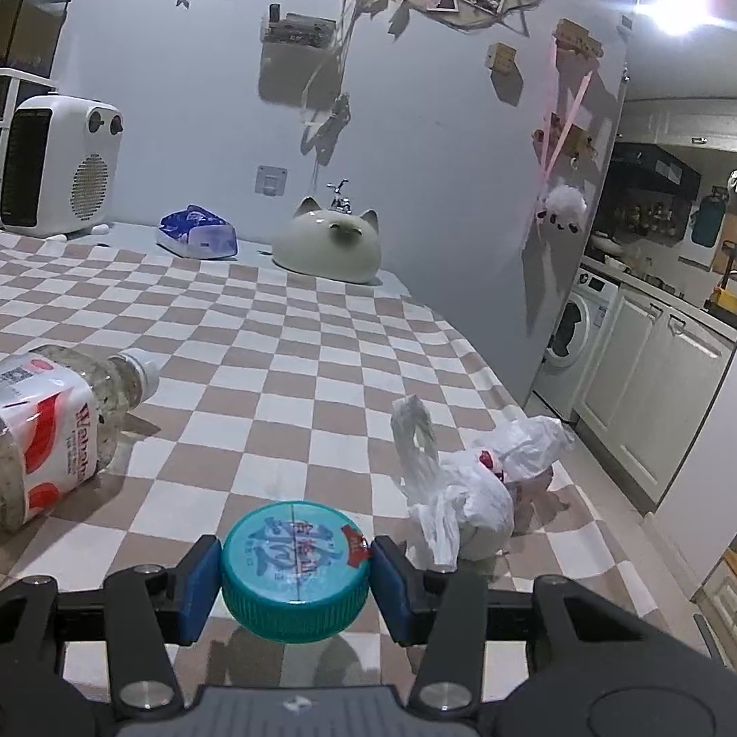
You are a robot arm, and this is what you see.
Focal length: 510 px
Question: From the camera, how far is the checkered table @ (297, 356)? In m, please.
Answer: 0.436

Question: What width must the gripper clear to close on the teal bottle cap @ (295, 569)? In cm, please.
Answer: 3.9

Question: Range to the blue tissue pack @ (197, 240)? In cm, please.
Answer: 69.3

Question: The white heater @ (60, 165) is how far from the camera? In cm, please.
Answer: 59.8

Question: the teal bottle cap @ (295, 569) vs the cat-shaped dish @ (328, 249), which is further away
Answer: cat-shaped dish

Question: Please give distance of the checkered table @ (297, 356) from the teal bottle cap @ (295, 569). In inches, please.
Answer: 12.6

